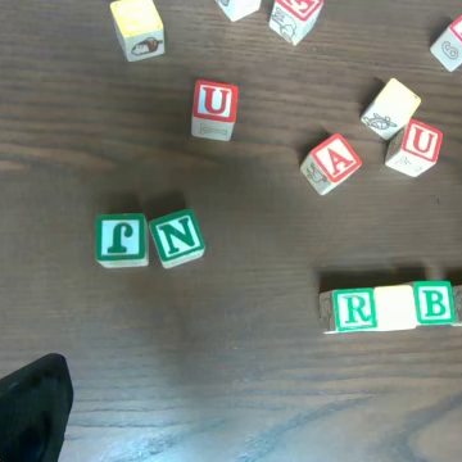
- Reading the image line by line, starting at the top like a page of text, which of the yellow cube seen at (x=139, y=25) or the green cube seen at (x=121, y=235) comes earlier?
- the yellow cube
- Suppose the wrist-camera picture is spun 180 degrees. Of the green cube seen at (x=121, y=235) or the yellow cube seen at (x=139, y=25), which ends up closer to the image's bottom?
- the yellow cube
